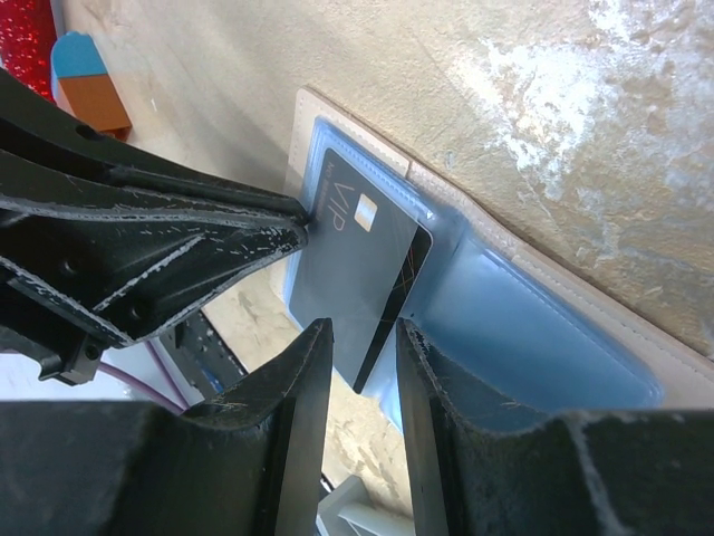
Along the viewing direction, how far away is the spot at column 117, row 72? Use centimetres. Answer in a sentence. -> The camera sees the spot at column 117, row 72 at a depth of 28.4 cm.
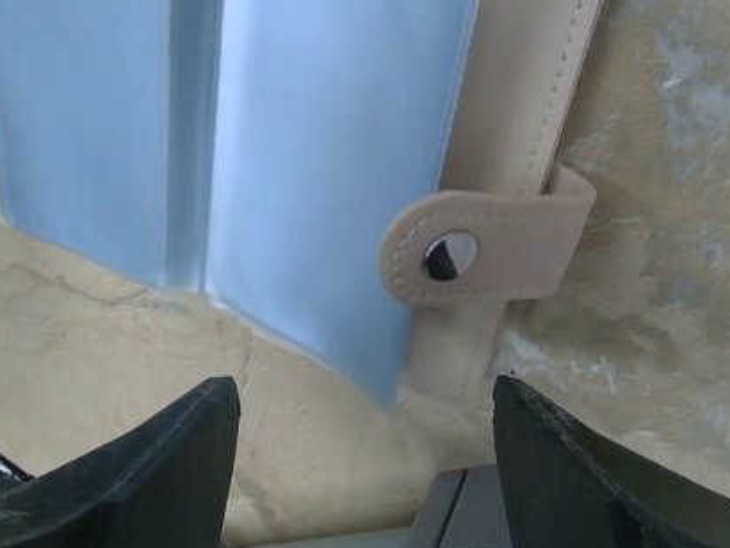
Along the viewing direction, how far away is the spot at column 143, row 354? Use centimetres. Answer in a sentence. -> The camera sees the spot at column 143, row 354 at a depth of 21.5 cm.
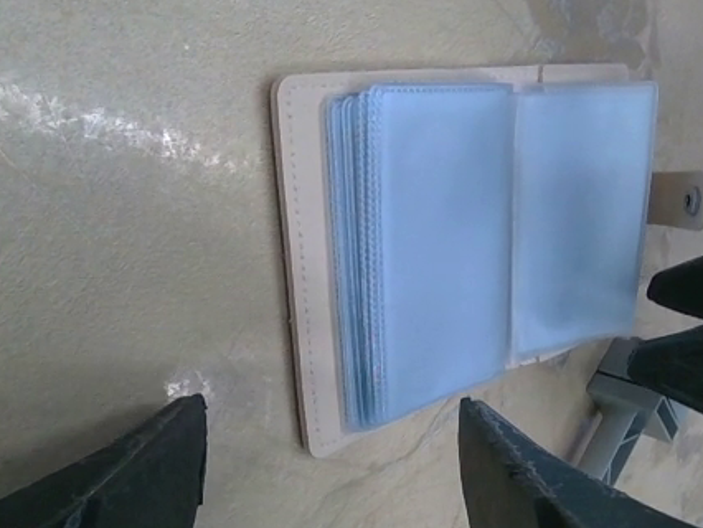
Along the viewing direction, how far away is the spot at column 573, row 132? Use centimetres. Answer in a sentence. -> The camera sees the spot at column 573, row 132 at a depth of 21.5 cm.
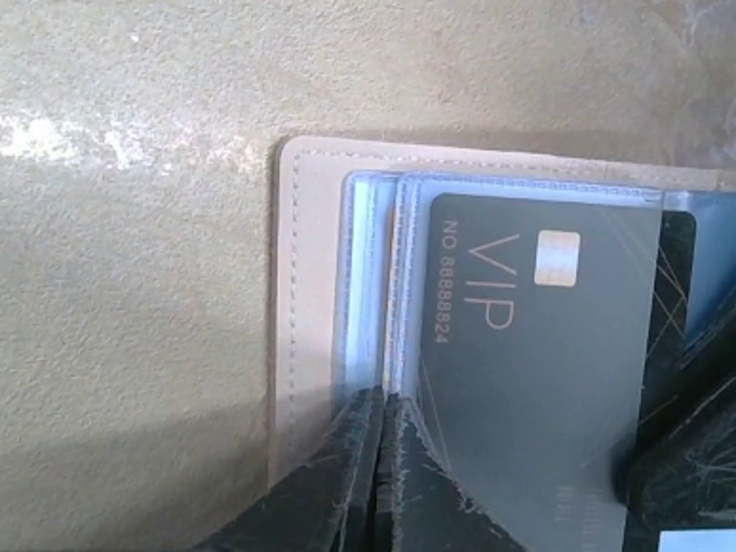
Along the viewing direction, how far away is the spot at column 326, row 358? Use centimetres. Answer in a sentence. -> The camera sees the spot at column 326, row 358 at a depth of 14.6 cm.
